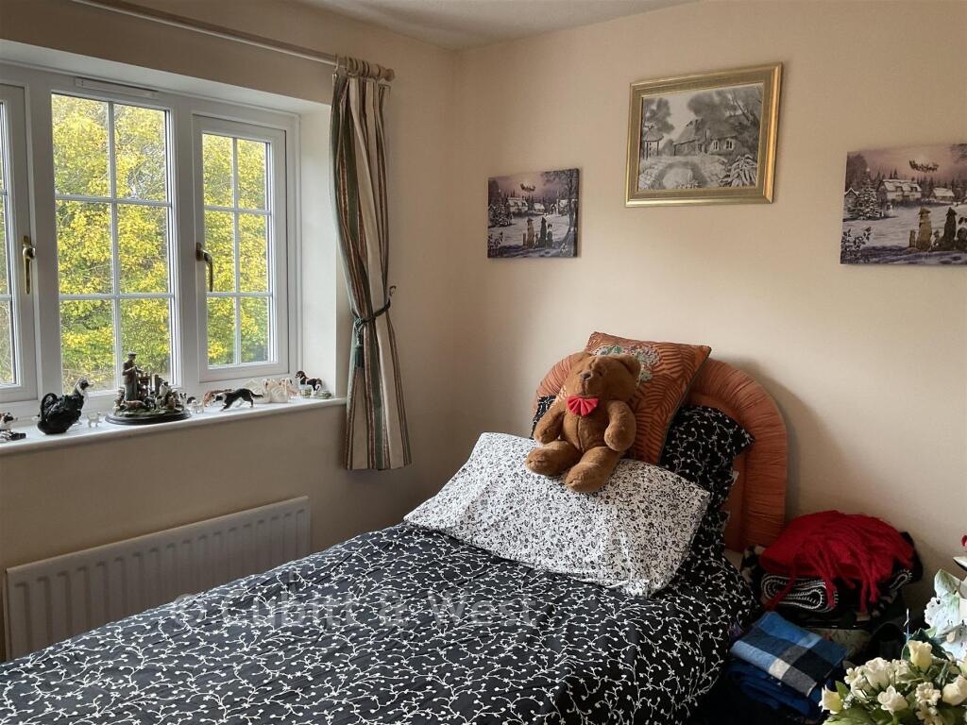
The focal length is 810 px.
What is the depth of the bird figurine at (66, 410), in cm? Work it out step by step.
Edge pixels: (87, 380), (40, 431)
Physical size ~ 19.1 cm
Apparent size = sqrt((87 - 40)**2 + (431 - 380)**2) = 69 px
Distance from the camera = focal length * physical size / apparent size = 810 * 19.1 / 69 = 224.2 cm
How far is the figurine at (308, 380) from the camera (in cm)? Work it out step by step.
Edge pixels: (295, 374), (322, 387)
Physical size ~ 10.6 cm
Apparent size = sqrt((322 - 295)**2 + (387 - 374)**2) = 30 px
Distance from the camera = focal length * physical size / apparent size = 810 * 10.6 / 30 = 286.2 cm
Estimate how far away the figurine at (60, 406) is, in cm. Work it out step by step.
Edge pixels: (87, 380), (41, 431)
Physical size ~ 19.1 cm
Apparent size = sqrt((87 - 41)**2 + (431 - 380)**2) = 69 px
Distance from the camera = focal length * physical size / apparent size = 810 * 19.1 / 69 = 224.2 cm
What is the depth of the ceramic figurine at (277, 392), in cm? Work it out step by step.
Edge pixels: (261, 392), (297, 392)
Physical size ~ 12.1 cm
Apparent size = 297 - 261 = 36 px
Distance from the camera = focal length * physical size / apparent size = 810 * 12.1 / 36 = 272.2 cm
